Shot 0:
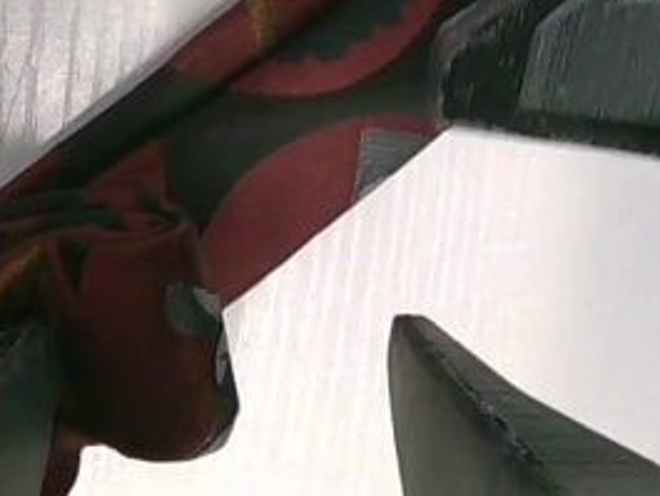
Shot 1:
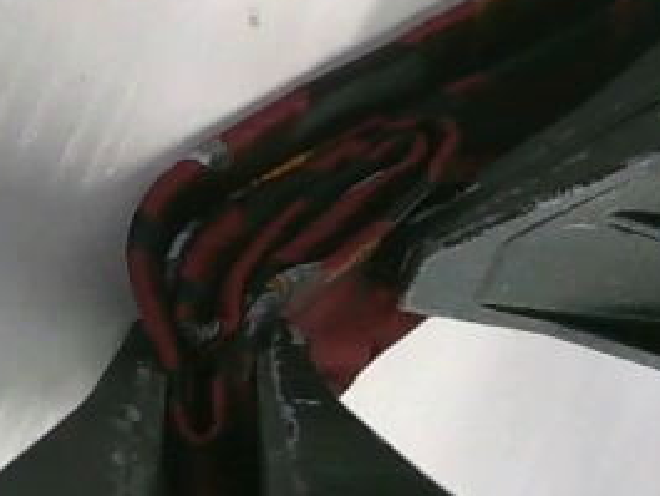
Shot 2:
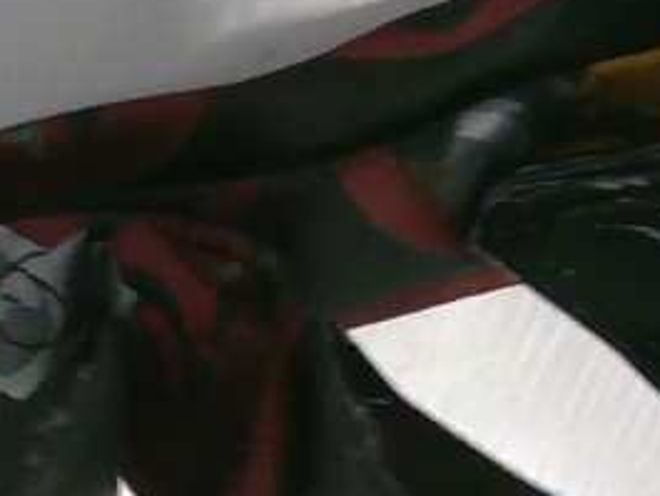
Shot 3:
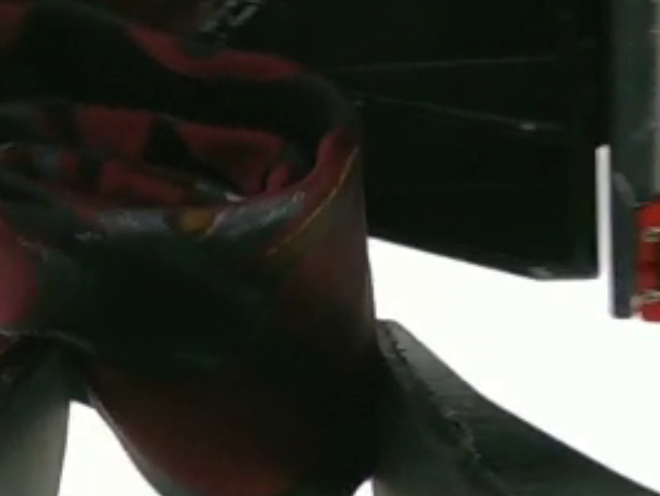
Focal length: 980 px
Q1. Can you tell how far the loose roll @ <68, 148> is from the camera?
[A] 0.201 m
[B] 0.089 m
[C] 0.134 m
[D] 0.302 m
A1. C

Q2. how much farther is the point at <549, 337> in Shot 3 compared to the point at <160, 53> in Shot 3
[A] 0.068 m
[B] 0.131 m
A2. B

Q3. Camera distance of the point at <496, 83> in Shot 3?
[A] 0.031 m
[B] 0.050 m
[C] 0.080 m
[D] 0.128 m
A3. D

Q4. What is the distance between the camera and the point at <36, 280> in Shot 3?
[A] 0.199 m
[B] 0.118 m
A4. B

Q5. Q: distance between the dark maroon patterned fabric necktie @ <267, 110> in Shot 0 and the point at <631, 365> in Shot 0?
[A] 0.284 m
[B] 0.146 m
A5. B

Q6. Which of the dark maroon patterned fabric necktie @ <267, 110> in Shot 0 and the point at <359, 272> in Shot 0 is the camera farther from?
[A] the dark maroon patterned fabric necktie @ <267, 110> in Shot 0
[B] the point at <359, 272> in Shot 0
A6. B

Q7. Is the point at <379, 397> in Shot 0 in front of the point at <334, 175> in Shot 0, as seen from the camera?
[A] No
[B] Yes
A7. A

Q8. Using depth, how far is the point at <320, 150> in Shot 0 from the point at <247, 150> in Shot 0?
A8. 0.015 m.

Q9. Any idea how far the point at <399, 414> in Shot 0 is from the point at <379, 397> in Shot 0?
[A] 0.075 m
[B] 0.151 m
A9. A

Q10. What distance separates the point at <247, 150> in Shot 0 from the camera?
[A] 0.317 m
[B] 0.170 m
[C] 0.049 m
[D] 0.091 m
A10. B

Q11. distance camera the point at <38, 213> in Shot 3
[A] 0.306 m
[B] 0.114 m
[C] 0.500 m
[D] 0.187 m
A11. B

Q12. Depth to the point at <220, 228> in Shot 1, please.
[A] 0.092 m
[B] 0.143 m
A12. B

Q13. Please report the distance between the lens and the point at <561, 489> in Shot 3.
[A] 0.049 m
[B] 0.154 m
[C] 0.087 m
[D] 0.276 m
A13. C

